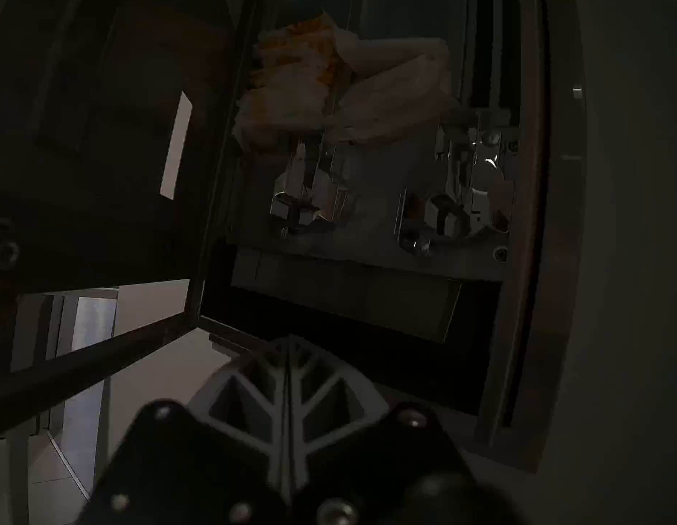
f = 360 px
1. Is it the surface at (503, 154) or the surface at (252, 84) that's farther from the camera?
surface at (252, 84)
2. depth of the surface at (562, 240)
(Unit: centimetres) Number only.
23.0
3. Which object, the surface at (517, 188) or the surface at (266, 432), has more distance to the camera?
surface at (517, 188)
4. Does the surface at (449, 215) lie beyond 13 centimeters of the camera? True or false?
True.
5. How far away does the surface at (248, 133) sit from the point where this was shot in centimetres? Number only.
34.7
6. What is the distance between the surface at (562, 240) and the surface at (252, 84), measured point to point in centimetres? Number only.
32.1
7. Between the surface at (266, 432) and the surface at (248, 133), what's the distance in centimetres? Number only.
32.8
